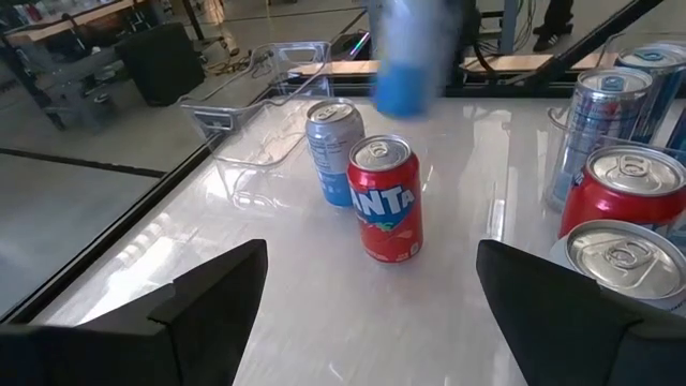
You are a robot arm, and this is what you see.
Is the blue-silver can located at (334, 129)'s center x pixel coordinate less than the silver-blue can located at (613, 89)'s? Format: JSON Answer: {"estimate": "yes"}
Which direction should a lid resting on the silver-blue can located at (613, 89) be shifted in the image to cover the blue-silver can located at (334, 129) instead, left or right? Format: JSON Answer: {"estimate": "left"}
